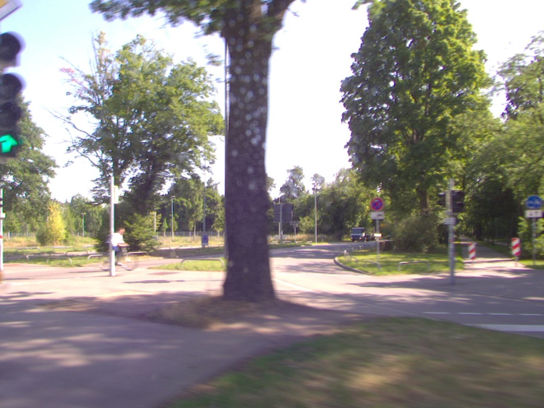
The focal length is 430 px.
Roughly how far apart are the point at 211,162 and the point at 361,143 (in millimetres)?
13151

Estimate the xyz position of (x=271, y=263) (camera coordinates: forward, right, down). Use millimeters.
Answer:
(8085, -22, 1082)

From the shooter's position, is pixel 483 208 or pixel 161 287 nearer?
pixel 161 287

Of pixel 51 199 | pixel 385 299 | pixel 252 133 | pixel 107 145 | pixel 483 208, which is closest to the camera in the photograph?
pixel 252 133

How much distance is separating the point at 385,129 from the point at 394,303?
87.0 ft

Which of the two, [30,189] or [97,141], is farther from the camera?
[30,189]

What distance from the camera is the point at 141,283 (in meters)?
12.0

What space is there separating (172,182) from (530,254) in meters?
22.0

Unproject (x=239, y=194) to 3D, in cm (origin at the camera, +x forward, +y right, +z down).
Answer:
(781, -61, -17)

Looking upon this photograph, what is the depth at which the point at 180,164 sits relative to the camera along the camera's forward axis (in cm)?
2862

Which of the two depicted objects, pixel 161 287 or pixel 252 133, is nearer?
pixel 252 133

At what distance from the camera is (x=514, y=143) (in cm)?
2375

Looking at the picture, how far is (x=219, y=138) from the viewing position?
1250 inches

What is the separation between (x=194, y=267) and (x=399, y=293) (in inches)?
331

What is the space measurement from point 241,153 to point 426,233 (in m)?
27.8

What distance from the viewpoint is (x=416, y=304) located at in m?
10.1

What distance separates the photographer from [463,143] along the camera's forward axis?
107ft

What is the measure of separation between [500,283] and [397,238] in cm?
1744

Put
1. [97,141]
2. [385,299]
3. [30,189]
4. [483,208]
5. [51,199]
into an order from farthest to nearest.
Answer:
[483,208] > [51,199] > [30,189] > [97,141] > [385,299]

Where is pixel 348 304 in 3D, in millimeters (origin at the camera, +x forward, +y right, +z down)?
(9380, 1618, 2086)

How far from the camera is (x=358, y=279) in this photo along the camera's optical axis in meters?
16.2

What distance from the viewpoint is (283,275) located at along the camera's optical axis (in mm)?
16025

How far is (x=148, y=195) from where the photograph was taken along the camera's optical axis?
88.5 ft
